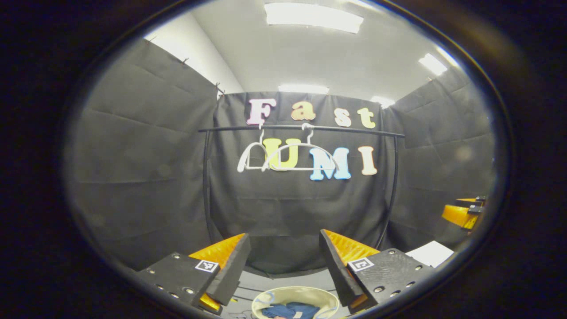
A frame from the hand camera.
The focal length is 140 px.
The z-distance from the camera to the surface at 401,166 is 92.0 centimetres.
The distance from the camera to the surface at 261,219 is 101.8 centimetres.
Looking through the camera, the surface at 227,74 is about 182.5 centimetres away.
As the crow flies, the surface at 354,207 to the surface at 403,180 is 53.0 centimetres.
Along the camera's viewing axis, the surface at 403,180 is 88.5 centimetres out.
